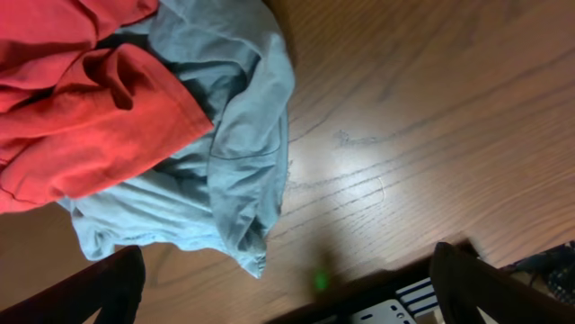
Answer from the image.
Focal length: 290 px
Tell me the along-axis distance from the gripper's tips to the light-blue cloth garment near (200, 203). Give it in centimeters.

approximately 17.0cm

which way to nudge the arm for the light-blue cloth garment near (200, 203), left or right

left

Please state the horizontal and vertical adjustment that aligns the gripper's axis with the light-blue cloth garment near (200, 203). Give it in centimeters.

left: 8.3cm / down: 8.5cm

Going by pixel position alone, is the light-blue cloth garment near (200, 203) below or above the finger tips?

above

